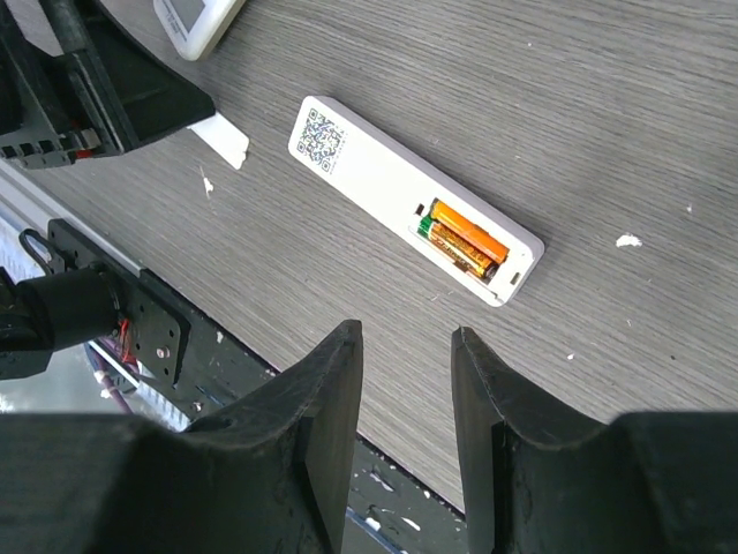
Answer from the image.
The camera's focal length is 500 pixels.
What's the distance to the point at (737, 209) from the camera position? Answer: Around 18.3 centimeters.
What's the distance to the point at (587, 376) from the camera position? Answer: Around 23.4 centimeters.
What's the distance to the point at (601, 350) from the camera position? Answer: Around 22.7 centimeters.
What's the distance to the point at (63, 517) from the camera position? Answer: Around 3.2 centimeters.
What's the distance to the point at (540, 306) from the camera position? Answer: Around 24.0 centimeters.
What's the distance to the point at (692, 388) from the camera position? Answer: Around 20.7 centimeters.
